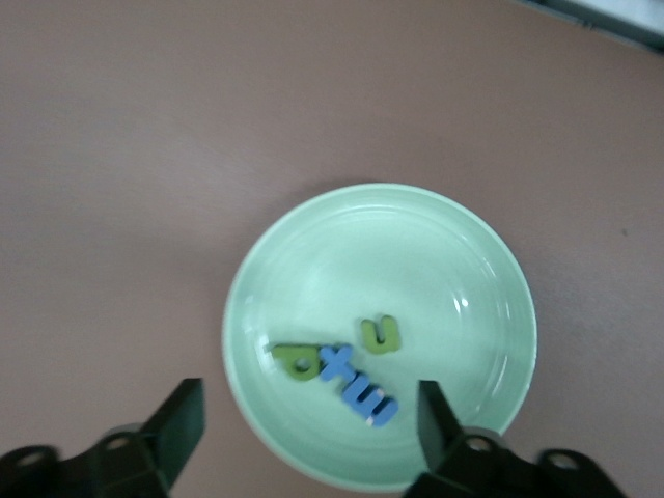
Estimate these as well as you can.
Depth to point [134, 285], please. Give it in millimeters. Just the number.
288
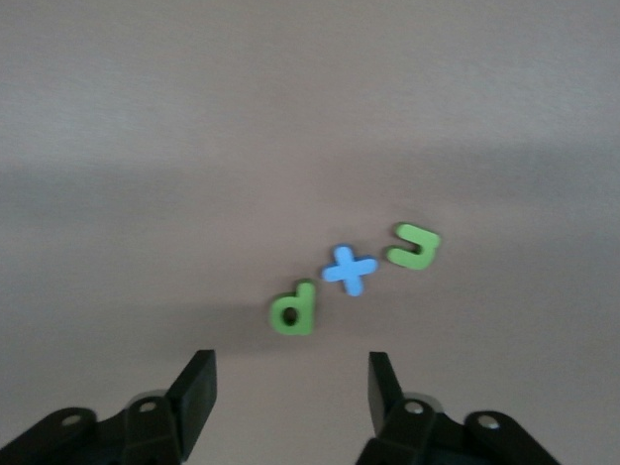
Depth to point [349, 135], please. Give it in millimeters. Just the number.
206
